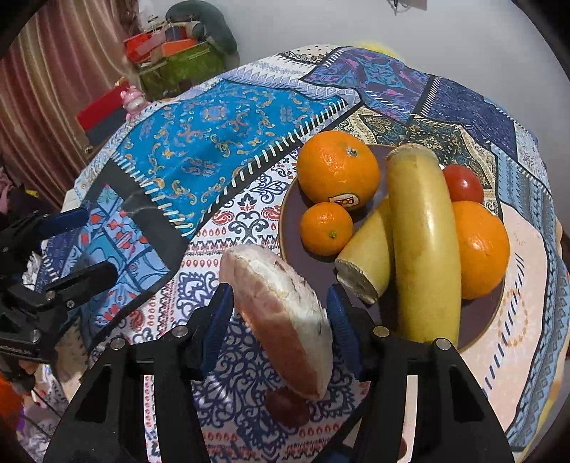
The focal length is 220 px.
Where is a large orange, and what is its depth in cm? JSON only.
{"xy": [337, 167], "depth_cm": 13.1}
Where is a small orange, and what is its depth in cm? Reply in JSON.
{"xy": [325, 227], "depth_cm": 12.6}
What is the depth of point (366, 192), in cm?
13.5
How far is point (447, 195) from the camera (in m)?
0.085
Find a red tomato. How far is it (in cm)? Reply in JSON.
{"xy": [464, 185], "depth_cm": 12.0}
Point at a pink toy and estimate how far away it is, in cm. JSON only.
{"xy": [135, 102], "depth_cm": 57.4}
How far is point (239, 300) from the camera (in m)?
0.118
